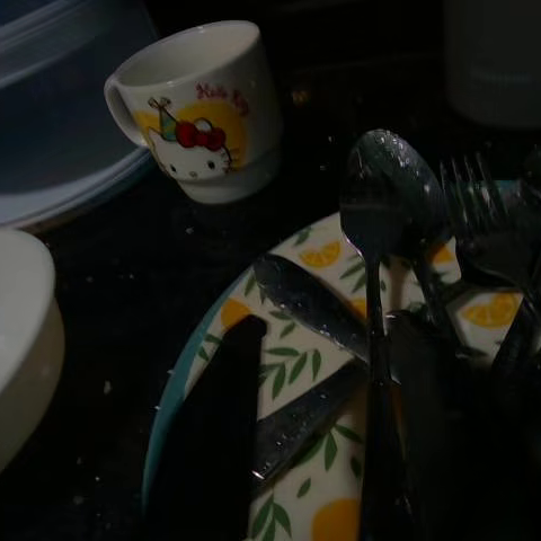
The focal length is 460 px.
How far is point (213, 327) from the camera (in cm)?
18.5
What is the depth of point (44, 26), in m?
0.248
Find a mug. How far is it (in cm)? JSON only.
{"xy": [197, 108], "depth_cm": 23.7}
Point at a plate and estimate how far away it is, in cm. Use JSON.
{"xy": [272, 372], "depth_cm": 16.9}
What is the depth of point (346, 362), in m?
0.160
